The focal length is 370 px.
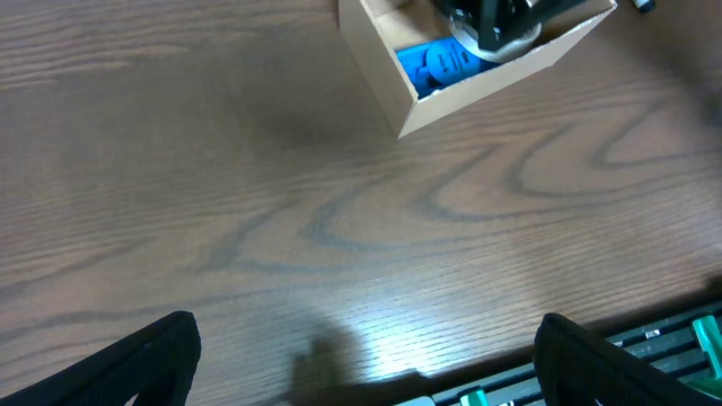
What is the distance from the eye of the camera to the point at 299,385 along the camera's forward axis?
339 mm

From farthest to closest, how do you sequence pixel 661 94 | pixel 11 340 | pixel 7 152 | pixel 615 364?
pixel 661 94 > pixel 7 152 > pixel 11 340 > pixel 615 364

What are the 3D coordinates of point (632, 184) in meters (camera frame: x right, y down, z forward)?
(0.281, -0.020, 0.380)

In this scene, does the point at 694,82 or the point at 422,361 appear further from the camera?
the point at 694,82

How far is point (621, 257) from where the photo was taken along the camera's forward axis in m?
0.369

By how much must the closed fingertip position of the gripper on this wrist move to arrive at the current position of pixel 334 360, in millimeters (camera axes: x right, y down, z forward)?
(-27, 113, 248)

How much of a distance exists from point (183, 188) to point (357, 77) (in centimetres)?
20.7

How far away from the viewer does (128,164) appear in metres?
0.357

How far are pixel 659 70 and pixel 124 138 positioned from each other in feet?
1.867

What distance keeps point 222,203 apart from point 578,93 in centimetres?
38.8

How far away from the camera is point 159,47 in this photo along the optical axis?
1.223 ft

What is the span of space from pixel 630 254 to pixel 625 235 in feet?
0.065

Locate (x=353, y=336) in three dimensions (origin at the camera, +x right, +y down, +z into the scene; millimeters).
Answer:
(-10, 126, 347)

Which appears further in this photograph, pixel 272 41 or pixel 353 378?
pixel 272 41

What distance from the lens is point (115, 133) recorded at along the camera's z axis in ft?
1.181

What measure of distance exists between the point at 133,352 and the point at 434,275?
1.024 ft

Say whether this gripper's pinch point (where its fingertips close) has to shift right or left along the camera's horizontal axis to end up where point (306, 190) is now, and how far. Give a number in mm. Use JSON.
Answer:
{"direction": "left", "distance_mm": 56}

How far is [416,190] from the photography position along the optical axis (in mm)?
368

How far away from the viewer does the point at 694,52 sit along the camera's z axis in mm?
403

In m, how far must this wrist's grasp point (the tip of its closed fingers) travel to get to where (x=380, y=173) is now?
0.281

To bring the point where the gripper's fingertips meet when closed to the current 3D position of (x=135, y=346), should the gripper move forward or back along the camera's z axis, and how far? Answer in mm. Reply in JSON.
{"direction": "back", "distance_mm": 23}

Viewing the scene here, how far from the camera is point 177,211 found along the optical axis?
0.353m

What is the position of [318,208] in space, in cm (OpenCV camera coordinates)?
(-4.5, 0.4, 36.1)

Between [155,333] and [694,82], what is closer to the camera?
[155,333]

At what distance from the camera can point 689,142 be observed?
0.389 meters

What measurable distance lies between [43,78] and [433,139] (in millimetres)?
397

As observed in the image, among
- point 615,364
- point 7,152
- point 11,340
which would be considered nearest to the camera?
point 615,364
